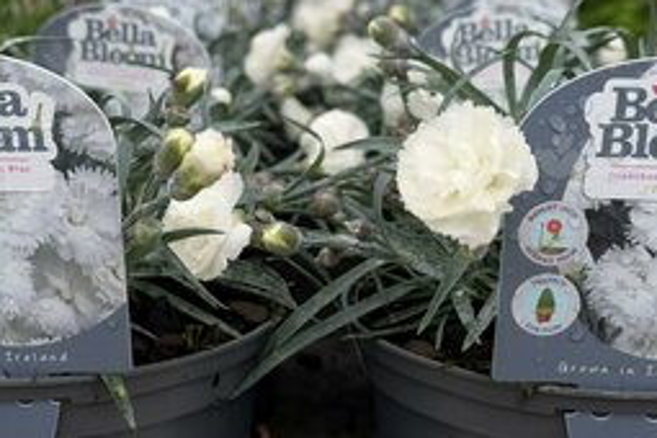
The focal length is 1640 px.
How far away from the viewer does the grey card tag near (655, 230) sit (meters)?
Around 0.465 meters

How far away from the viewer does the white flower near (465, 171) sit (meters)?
Around 0.448 meters

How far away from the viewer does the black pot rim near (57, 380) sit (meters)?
Around 0.482 meters

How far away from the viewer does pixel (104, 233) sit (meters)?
Around 0.465 meters

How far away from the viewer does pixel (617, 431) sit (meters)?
Around 0.486 meters

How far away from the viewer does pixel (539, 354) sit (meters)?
Around 0.476 meters

